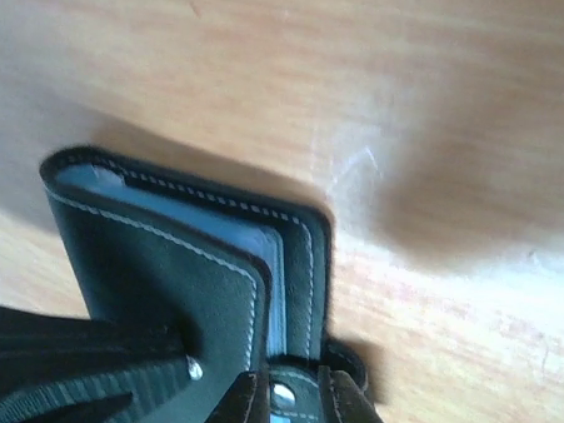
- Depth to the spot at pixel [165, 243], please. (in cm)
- roughly 11.3 centimeters
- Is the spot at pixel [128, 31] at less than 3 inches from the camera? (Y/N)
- N
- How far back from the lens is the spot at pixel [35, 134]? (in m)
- roughly 0.147 meters
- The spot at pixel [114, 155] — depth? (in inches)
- roughly 5.2 inches
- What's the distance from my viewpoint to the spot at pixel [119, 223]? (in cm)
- roughly 11.8 centimeters
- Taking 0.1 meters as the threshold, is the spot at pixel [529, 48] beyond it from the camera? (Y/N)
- N
